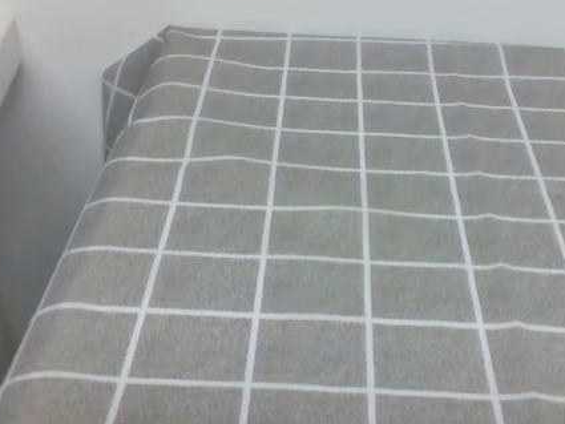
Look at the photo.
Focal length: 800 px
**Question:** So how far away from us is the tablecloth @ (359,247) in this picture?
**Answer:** 15 inches.

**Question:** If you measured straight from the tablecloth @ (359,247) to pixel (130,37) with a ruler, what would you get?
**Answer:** 10 inches.

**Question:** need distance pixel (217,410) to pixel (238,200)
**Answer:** 5 inches.

